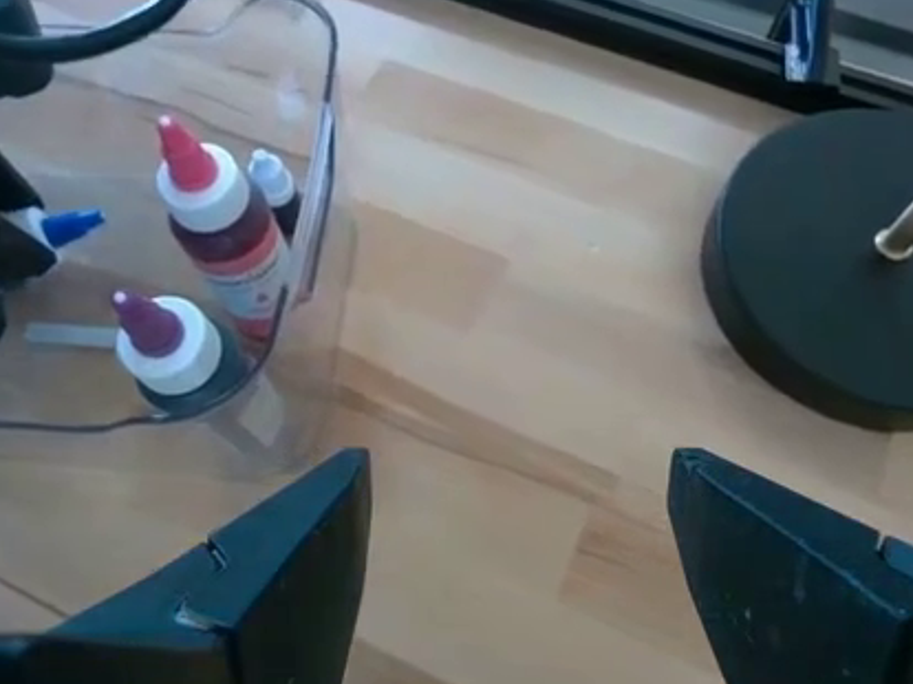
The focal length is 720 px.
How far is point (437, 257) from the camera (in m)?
0.340
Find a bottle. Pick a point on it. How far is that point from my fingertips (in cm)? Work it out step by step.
Where the fingertips would meet: pixel (537, 489), depth ≈ 10.9 cm
Bottle: pixel (223, 226), depth ≈ 20.2 cm
Forward = object depth - fingertip depth = 20.2 - 10.9 = 9.3 cm
Right of the fingertips ≈ -7.9 cm
Down from the fingertips ≈ -5.8 cm
Straight-line distance = √(forward² + right² + down²) = √(9.3² + (-7.9)² + (-5.8)²) = 13.5 cm
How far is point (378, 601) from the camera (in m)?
0.280
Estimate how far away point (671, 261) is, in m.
0.336
